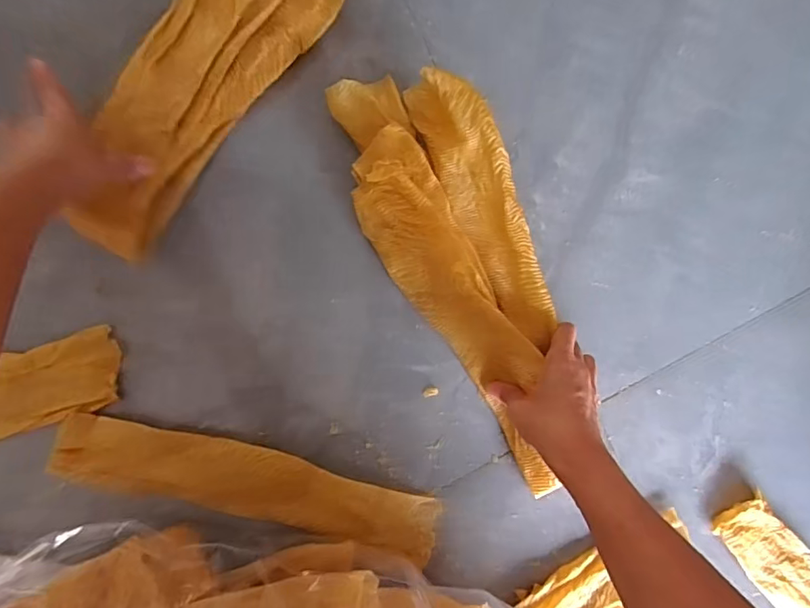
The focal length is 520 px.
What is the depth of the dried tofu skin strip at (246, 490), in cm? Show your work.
Opposite edges: (57, 435), (435, 530)
True size ~ 33.6 cm
Apparent size = sqrt((435 - 57)**2 + (530 - 435)**2) = 390 px
Depth = focal length * true size / apparent size = 520 * 33.6 / 390 = 44.8 cm
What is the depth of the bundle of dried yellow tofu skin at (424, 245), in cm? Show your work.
Opposite edges: (421, 73), (547, 495)
True size ~ 38.7 cm
Apparent size = sqrt((547 - 421)**2 + (495 - 73)**2) = 440 px
Depth = focal length * true size / apparent size = 520 * 38.7 / 440 = 45.7 cm
